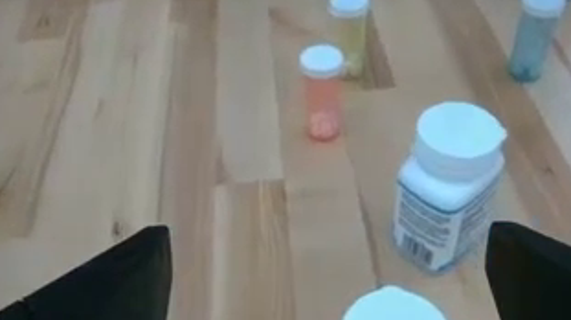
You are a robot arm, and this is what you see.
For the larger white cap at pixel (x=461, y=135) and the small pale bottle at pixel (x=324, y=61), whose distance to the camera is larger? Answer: The small pale bottle, I'd say.
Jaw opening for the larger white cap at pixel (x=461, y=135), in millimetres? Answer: Looks like 38 mm.
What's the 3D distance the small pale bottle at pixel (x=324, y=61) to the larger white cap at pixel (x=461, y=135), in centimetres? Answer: ~11.2 cm
